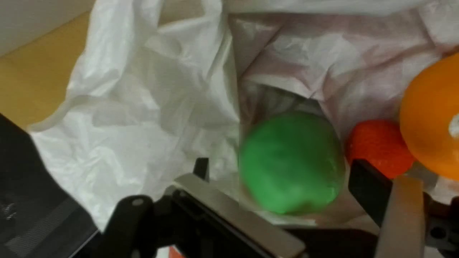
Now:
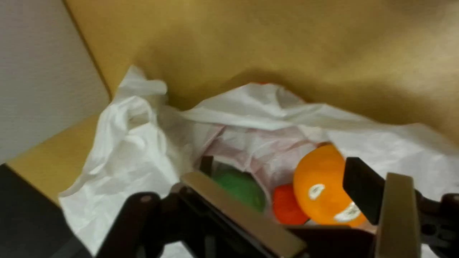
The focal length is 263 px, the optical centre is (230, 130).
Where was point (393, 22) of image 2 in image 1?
out of view
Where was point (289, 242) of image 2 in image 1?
on the gripper
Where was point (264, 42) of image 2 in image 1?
out of view
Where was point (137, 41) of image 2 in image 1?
out of view
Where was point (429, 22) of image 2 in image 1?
out of view
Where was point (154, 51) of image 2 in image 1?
out of view
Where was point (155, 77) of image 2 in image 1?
out of view
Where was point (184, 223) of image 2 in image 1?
on the gripper
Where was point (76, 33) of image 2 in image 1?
out of view
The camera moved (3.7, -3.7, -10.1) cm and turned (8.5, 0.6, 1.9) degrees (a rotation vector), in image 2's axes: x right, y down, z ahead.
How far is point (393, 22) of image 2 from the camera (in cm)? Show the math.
Match in image 1: out of view, so can't triangulate
Estimated depth: about 20.4 cm
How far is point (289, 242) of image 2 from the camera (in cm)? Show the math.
Match in image 1: it moves with the camera, so can't triangulate
Estimated depth: about 7.4 cm
